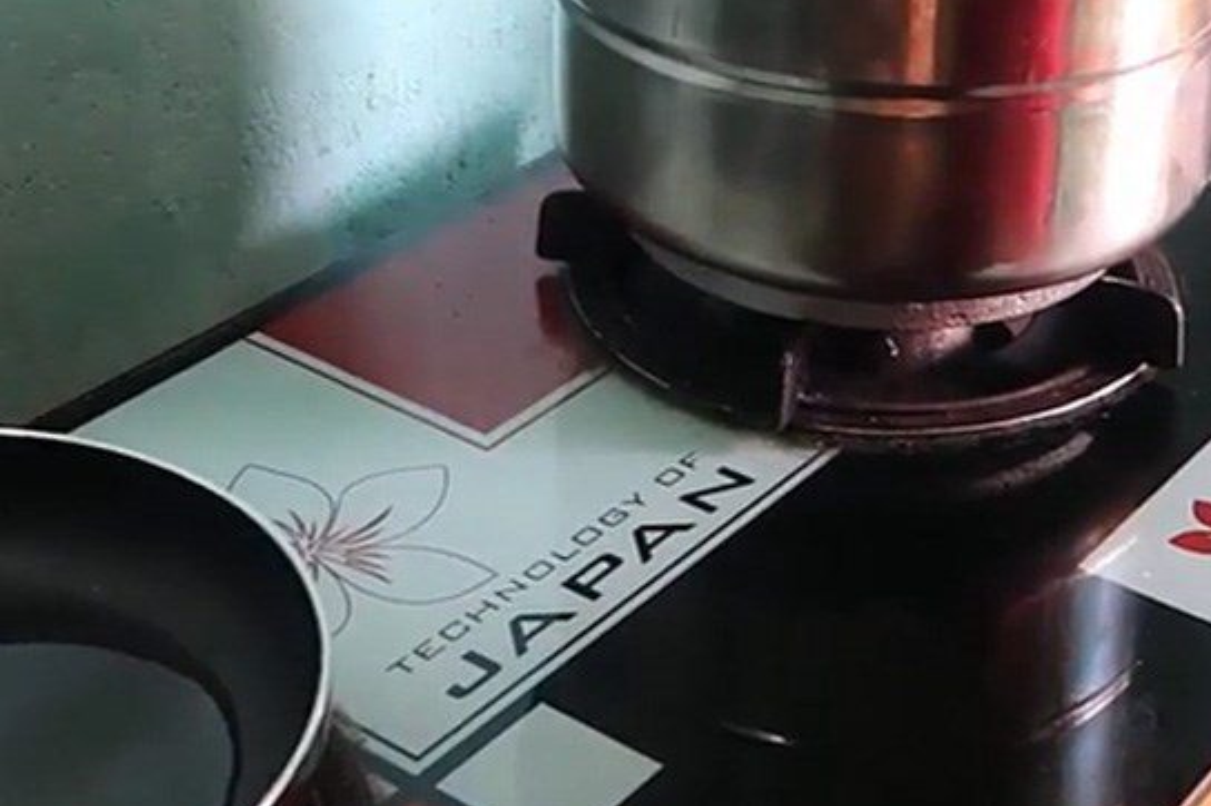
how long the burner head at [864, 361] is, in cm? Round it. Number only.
20

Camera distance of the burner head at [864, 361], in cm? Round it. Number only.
119

